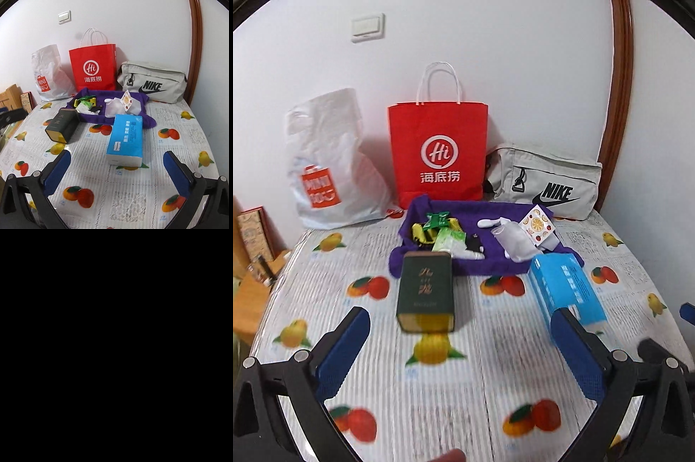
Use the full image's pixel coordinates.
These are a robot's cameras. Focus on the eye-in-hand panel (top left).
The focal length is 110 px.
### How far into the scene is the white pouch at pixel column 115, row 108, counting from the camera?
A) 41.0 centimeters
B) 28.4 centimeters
A

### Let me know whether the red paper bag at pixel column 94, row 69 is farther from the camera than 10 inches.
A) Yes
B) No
A

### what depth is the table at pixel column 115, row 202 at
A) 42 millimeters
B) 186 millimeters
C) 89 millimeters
B

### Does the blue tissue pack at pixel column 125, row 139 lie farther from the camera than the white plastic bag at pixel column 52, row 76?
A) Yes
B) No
B

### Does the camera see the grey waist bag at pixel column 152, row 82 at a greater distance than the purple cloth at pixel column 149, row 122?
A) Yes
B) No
A

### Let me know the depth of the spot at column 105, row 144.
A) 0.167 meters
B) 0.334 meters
B

